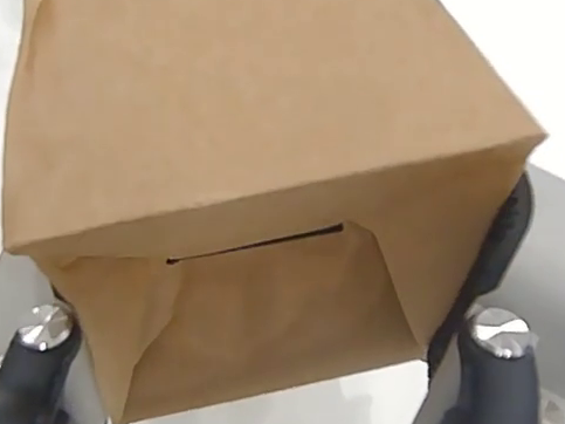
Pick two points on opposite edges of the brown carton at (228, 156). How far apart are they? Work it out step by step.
Real span ≈ 7.9 cm
Edge pixels: (4, 182), (534, 122)
Span in pixels = √((534 - 4)² + (182 - 122)²) = 533 px
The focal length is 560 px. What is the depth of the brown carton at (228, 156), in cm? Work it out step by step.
Depth = focal length · real span / span in pixels = 560 · 7.9 / 533 = 8.3 cm
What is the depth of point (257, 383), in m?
0.116
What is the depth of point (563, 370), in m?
0.075
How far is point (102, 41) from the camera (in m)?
0.105
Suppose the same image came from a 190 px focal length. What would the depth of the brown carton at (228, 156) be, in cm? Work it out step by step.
Depth = focal length · real span / span in pixels = 190 · 7.9 / 533 = 2.8 cm
